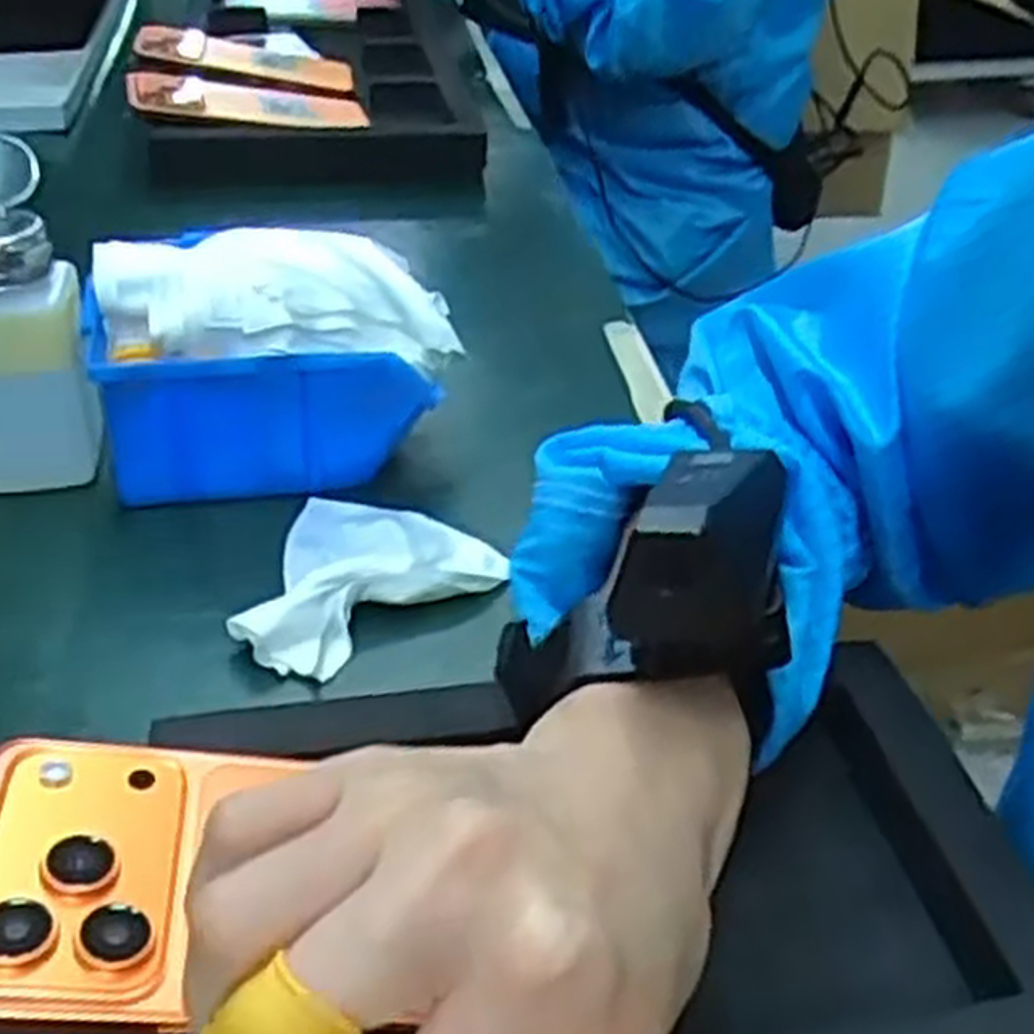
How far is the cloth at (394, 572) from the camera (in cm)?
43.5
